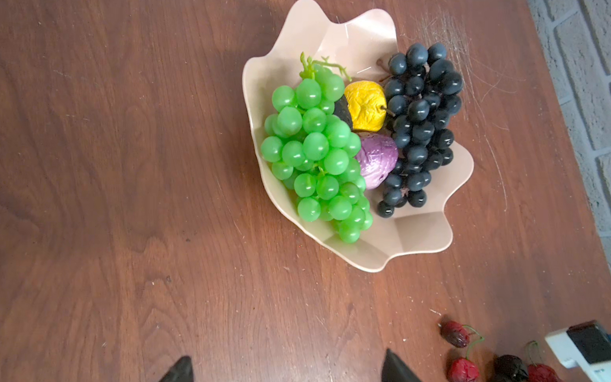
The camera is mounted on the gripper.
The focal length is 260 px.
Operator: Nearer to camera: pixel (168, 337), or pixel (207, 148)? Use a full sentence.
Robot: The nearer to the camera, of pixel (168, 337) and pixel (207, 148), is pixel (168, 337).
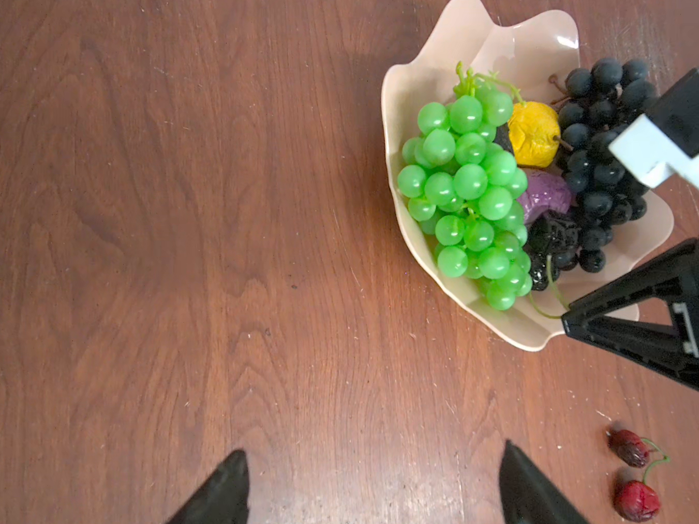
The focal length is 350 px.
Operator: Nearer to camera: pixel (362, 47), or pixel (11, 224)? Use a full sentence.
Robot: The nearer to the camera, of pixel (362, 47) and pixel (11, 224), is pixel (11, 224).
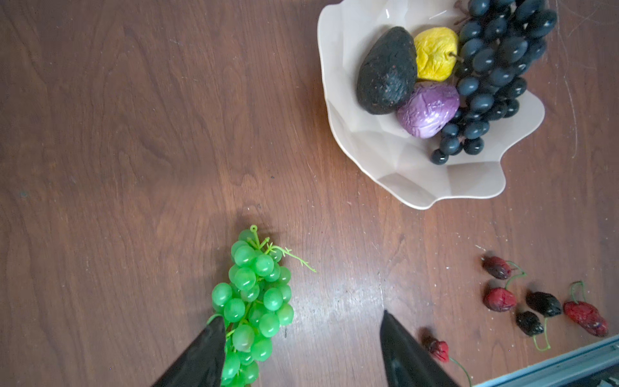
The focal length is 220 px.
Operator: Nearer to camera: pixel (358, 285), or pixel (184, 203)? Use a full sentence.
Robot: The nearer to the camera, of pixel (358, 285) and pixel (184, 203), is pixel (184, 203).
